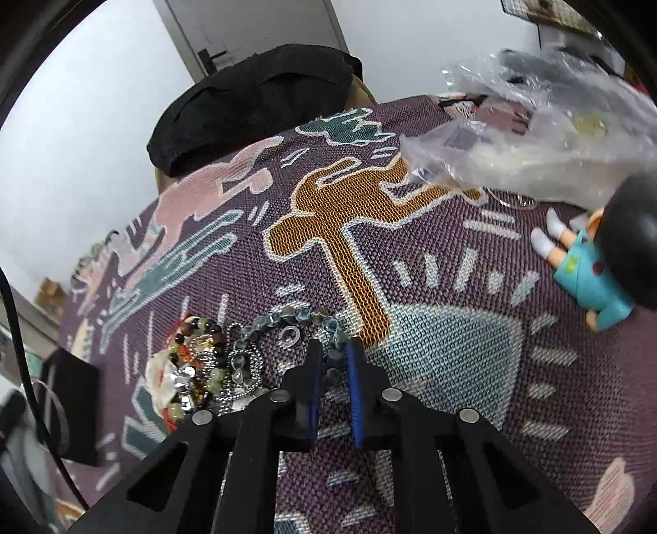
Estimate how far from the lens the surface at [459, 395] is. Use metres.
=> Approx. 0.10 metres
how far the surface at [318, 245] from the surface at [327, 329]
Use metres.
=> Approx. 0.07 metres
How far is the surface at [222, 275] from the surface at [459, 395], in metres?
=> Approx. 0.18 metres
How much farther from the camera is the surface at [222, 275] than the surface at [327, 329], in metres?
=> Approx. 0.05 metres
Camera-to-surface at [318, 245] range, in metres?
=> Approx. 0.18 metres
